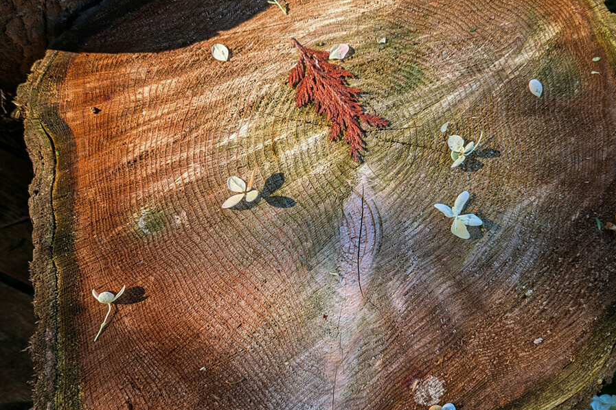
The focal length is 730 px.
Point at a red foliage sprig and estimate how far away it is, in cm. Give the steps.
Location: (331, 96)
Opposite edges: (290, 40), (362, 159)
Size in the image = sqrt((362 - 290)**2 + (159 - 40)**2) = 139 px
Physical size ~ 7.8 cm
Distance = focal length * physical size / size in the image = 730 * 7.8 / 139 = 41.0 cm
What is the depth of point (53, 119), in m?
0.429
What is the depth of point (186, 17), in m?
0.444
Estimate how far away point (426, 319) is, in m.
0.376
